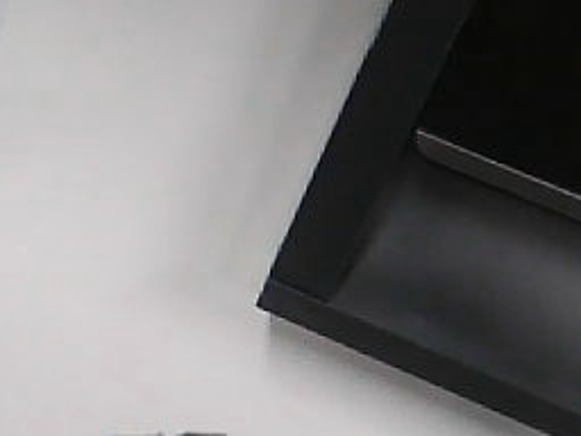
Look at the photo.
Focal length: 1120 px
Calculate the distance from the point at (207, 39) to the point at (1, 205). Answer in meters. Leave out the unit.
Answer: 0.174
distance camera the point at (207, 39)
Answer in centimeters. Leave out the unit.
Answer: 64.2
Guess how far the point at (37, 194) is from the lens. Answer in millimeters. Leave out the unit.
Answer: 691
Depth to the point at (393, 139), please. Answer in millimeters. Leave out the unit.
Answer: 558
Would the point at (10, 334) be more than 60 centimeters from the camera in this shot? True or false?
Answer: true
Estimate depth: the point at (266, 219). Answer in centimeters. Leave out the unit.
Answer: 67.5
